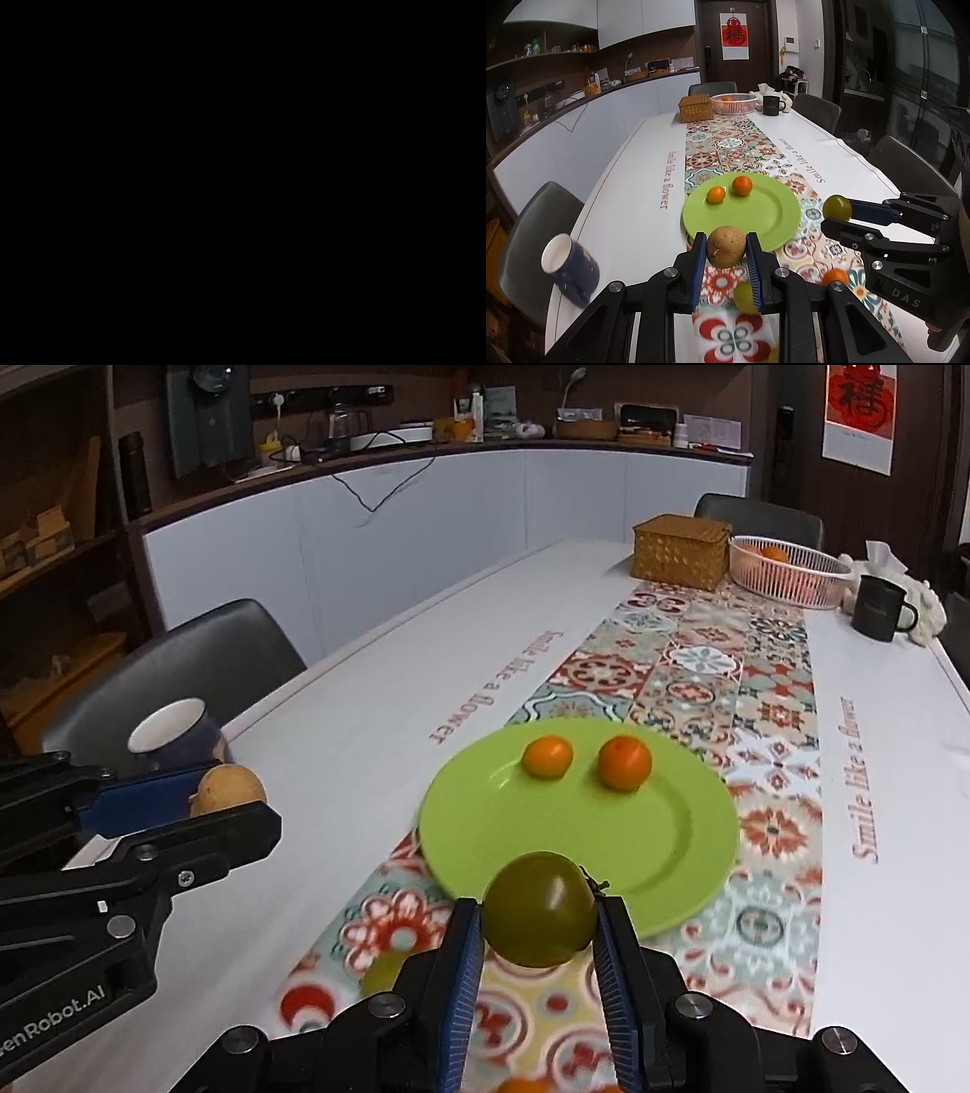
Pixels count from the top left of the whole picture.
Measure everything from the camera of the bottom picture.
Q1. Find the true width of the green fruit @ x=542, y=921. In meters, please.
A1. roughly 0.026 m

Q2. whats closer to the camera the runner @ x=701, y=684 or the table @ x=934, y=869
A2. The table, it seems.

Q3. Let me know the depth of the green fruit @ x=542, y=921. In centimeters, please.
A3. I'd say 10.4 cm.

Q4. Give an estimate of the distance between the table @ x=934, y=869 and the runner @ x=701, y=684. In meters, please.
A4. Approximately 0.311 m.

